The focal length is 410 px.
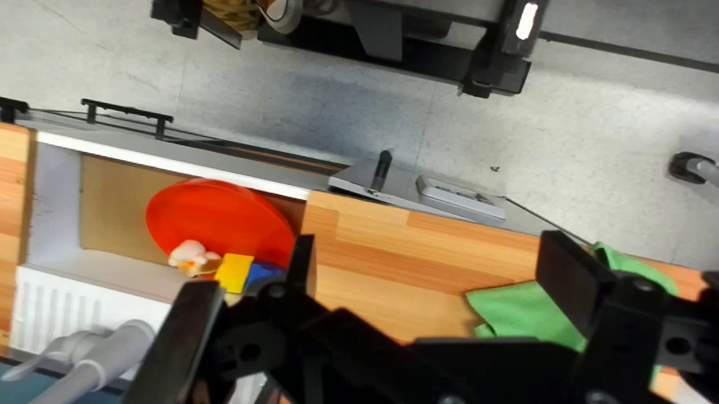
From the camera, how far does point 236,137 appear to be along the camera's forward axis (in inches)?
40.88

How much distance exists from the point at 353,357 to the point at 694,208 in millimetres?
1138

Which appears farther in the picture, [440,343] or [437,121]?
[437,121]

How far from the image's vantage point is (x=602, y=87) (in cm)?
91.7

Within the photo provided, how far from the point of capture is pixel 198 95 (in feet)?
3.390

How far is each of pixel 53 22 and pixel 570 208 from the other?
53.97 inches

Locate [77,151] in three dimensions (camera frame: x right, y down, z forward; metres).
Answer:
(-0.374, -0.067, 0.549)

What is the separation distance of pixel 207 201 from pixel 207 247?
8.1cm

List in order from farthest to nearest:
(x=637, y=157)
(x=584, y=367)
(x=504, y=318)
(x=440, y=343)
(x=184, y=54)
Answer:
(x=184, y=54)
(x=637, y=157)
(x=504, y=318)
(x=440, y=343)
(x=584, y=367)

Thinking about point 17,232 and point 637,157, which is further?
point 637,157

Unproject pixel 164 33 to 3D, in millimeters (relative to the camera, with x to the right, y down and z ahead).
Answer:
(-481, -417, 1022)

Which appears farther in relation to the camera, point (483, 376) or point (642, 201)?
point (642, 201)

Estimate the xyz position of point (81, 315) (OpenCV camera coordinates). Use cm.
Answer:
(-33.5, 13.8, 50.0)

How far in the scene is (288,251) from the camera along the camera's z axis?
1.670 ft

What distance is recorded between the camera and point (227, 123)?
3.398 ft

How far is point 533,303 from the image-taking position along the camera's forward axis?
0.413 m

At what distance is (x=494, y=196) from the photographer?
927 millimetres

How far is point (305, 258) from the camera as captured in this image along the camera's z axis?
0.461 feet

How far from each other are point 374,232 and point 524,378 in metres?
0.341

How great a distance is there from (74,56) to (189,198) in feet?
2.848

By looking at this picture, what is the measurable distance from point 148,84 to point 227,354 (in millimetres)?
1128

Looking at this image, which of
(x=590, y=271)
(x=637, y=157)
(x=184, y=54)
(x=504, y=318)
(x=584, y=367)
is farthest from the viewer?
(x=184, y=54)

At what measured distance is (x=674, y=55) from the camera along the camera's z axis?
26.3cm
